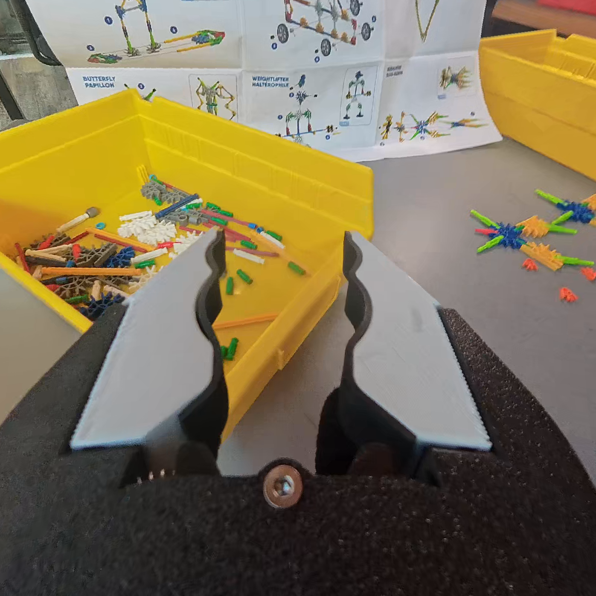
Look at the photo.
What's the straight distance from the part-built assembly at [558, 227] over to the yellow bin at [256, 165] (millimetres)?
About 333 mm.
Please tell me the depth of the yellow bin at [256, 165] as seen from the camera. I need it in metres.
About 0.313 m.
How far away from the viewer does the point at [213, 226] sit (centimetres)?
About 35.6 cm.
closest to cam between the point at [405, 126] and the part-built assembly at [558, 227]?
The part-built assembly at [558, 227].
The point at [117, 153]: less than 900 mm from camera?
Yes.
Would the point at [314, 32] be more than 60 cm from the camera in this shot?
No.
